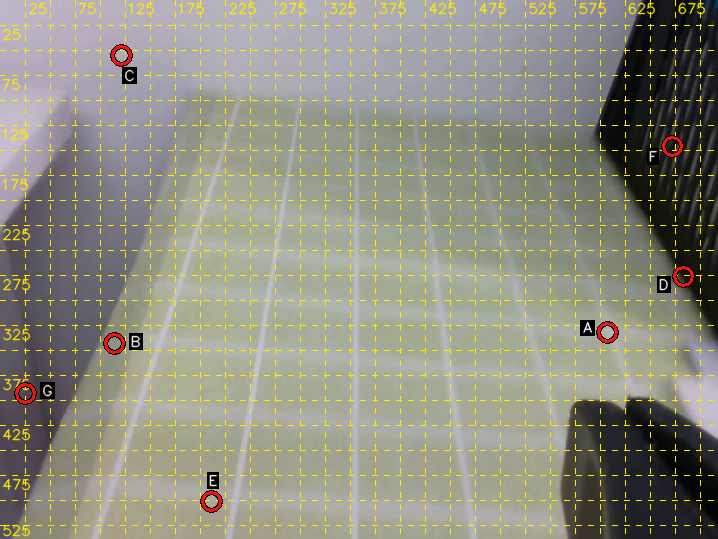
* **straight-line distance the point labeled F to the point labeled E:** 36.7 centimeters
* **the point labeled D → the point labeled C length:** 43.5 centimeters
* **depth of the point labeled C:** 53.4 centimeters
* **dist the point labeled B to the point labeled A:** 25.5 centimeters
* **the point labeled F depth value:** 45.3 centimeters
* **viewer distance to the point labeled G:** 64.0 centimeters
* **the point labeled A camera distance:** 37.4 centimeters
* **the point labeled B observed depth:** 32.4 centimeters
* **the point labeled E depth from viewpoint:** 26.1 centimeters
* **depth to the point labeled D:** 42.1 centimeters
